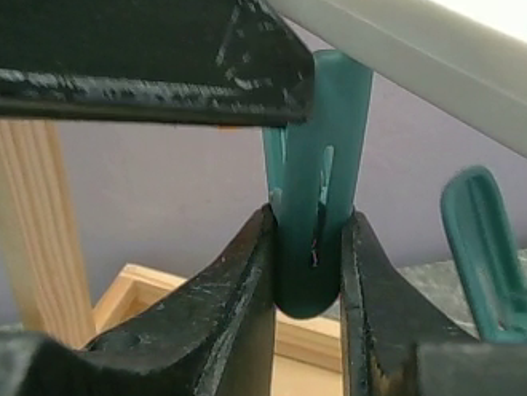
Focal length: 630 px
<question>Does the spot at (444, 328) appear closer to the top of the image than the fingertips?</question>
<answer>no</answer>
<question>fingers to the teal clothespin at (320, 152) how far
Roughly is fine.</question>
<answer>4 cm</answer>
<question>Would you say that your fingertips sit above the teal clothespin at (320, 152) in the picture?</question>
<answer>no</answer>
